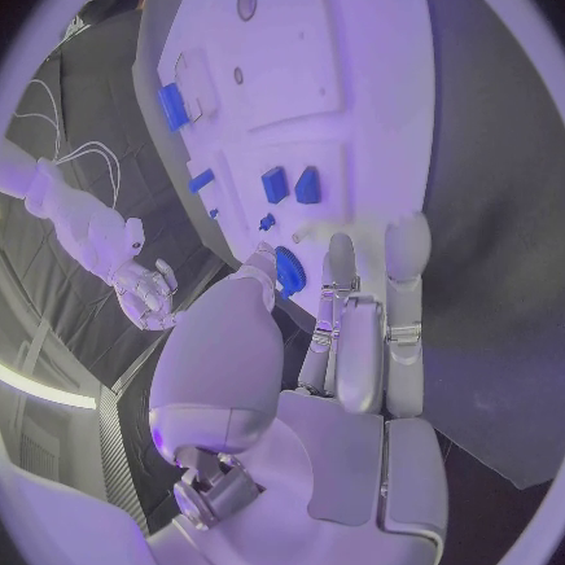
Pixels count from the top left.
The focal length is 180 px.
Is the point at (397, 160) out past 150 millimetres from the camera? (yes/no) no
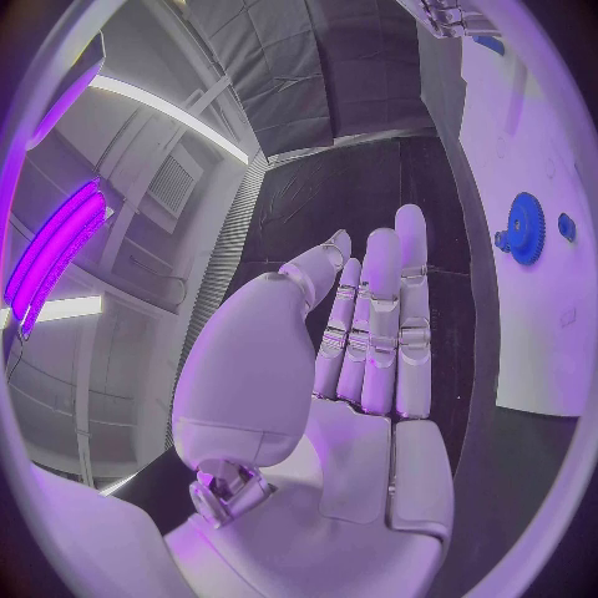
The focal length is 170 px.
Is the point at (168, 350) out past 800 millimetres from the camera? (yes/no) yes
